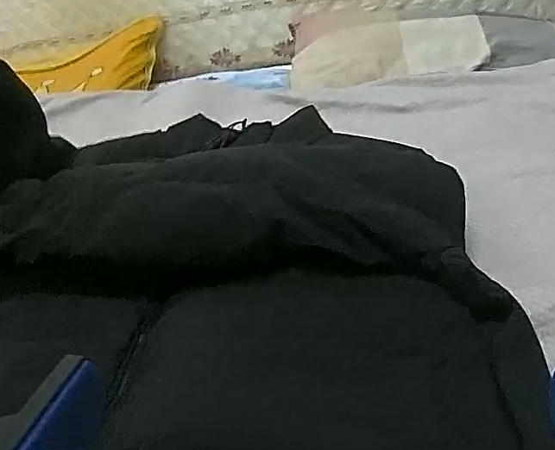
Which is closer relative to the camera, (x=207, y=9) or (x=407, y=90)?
(x=407, y=90)

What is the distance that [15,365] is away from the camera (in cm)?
34.5

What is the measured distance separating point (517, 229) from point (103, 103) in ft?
2.724

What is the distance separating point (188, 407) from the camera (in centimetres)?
29.4

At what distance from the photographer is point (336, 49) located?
1019 millimetres

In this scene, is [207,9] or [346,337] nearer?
[346,337]

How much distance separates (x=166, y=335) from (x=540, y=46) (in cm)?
90.4

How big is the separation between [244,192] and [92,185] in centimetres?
13.4

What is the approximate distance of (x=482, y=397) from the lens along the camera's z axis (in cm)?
29.0

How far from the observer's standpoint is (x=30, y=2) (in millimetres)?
1272

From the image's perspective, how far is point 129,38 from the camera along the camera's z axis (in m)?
1.188

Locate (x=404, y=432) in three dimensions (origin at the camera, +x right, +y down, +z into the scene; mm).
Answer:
(69, 117, 275)

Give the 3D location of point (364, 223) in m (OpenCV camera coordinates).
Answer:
(0.063, -0.001, 0.381)

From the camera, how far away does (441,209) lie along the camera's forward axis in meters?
0.424

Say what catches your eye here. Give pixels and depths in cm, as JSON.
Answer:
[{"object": "yellow pillow", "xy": [97, 62], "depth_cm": 116.4}, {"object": "pale pillow", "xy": [417, 39], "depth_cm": 98.0}]

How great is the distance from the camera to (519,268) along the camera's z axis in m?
0.428

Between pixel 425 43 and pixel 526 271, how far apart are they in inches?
26.73

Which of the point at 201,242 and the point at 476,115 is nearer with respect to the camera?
the point at 201,242
